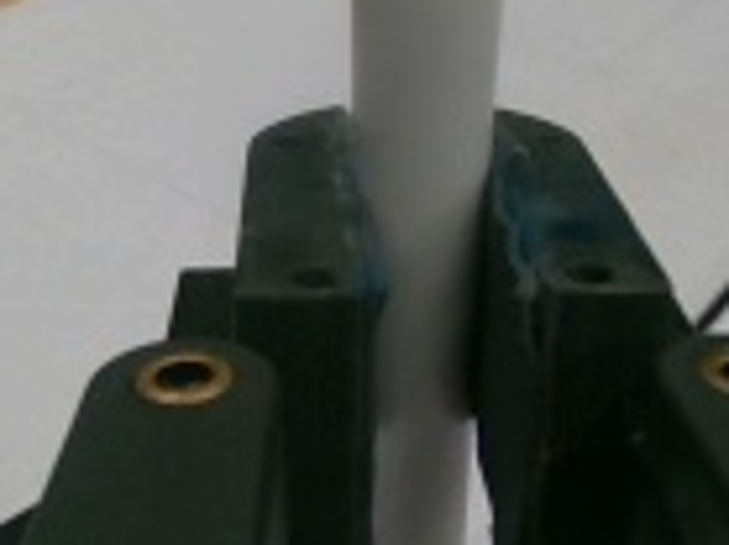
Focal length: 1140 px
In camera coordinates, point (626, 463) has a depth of 3.4 inches.
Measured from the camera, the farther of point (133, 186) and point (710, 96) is point (710, 96).
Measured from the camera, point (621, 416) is 3.4 inches away.
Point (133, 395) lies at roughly 2.9 inches from the camera.
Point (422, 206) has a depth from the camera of 3.8 inches.
